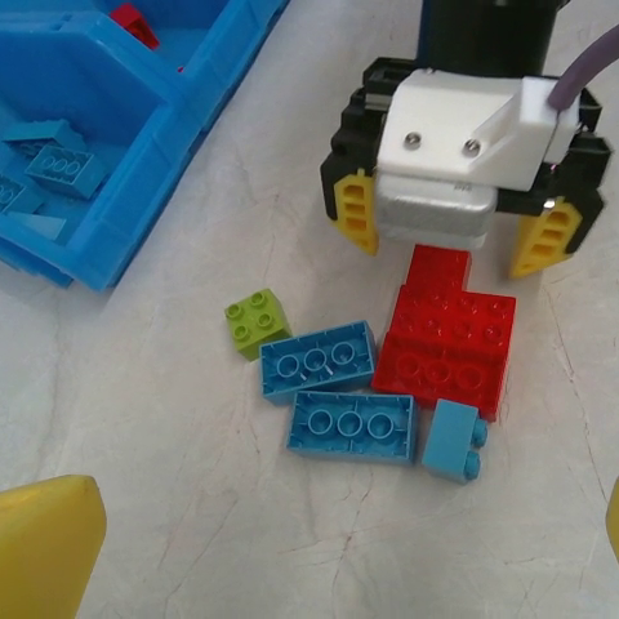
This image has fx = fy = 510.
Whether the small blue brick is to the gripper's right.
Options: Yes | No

Yes

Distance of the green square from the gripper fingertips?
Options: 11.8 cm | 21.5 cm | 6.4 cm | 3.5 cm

21.5 cm

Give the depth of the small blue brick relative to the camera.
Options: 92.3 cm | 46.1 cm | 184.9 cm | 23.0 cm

23.0 cm

